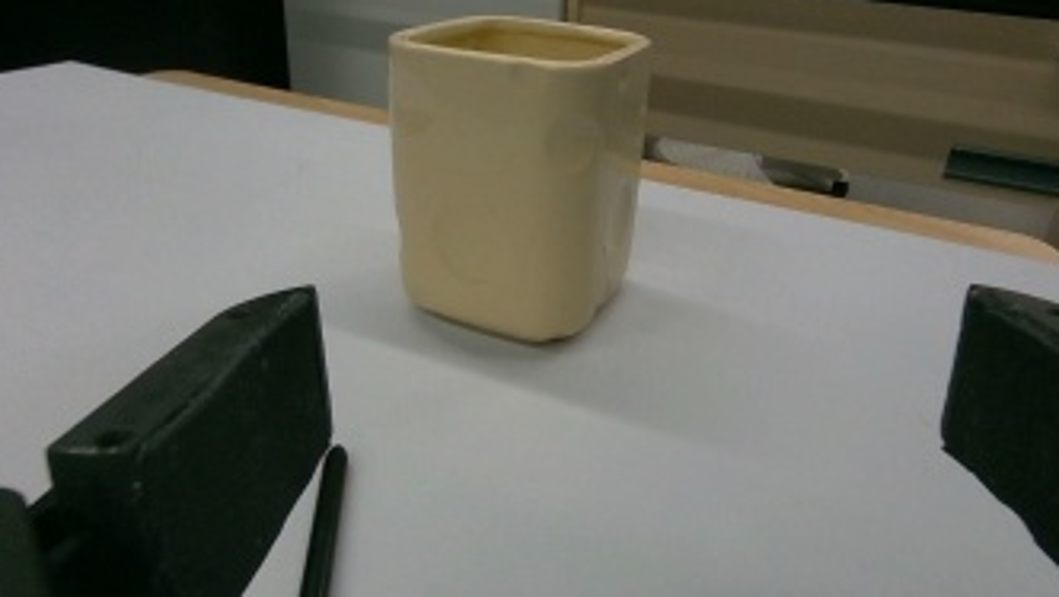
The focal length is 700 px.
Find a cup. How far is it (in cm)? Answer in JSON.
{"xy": [518, 90], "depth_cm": 21.7}
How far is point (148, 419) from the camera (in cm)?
6.3
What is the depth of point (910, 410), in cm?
24.4
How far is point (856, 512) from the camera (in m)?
0.200
